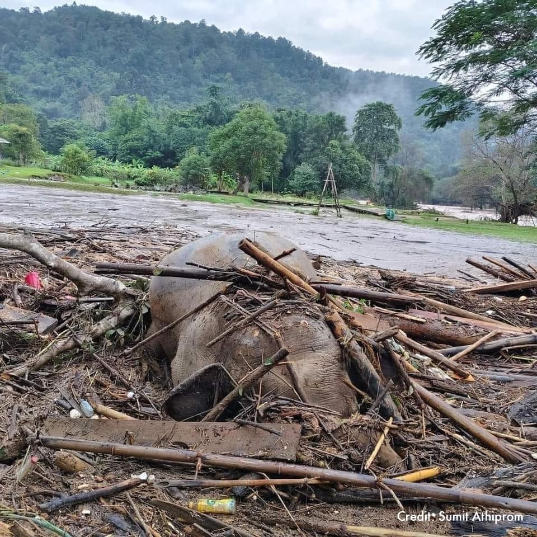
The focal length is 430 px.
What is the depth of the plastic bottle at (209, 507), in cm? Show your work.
Edge pixels: (188, 506), (236, 506)
Real size ≈ 23.2 cm
Apparent size = 236 - 188 = 48 px
Distance from the camera = focal length * real size / apparent size = 430 * 23.2 / 48 = 207.8 cm
